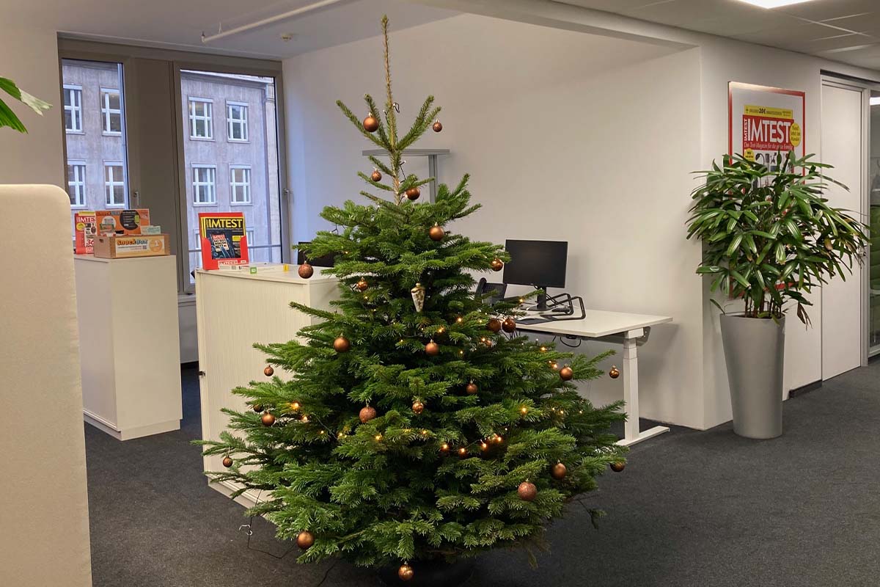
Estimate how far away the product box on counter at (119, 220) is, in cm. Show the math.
Endpoints: (95, 223), (150, 222)
Actual size ≈ 35.3 cm
Size in pixels = √((150 − 95)² + (223 − 222)²) = 55 px
Focal length ≈ 810 px
Depth = focal length × actual size ÷ size in pixels = 810 × 35.3 ÷ 55 = 519.9 cm
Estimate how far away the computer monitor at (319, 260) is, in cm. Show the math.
Endpoints: (297, 251), (335, 255)
Actual size ≈ 20.8 cm
Size in pixels = √((335 − 297)² + (255 − 251)²) = 38 px
Depth = focal length × actual size ÷ size in pixels = 810 × 20.8 ÷ 38 = 443.4 cm
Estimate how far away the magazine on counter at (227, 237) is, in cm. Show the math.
Endpoints: (218, 212), (218, 269)
Actual size ≈ 29.1 cm
Size in pixels = 269 − 212 = 57 px
Depth = focal length × actual size ÷ size in pixels = 810 × 29.1 ÷ 57 = 413.5 cm
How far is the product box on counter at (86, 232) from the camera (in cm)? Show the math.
Endpoints: (84, 210), (86, 254)
Actual size ≈ 30.6 cm
Size in pixels = √((86 − 84)² + (254 − 210)²) = 44 px
Depth = focal length × actual size ÷ size in pixels = 810 × 30.6 ÷ 44 = 563.3 cm
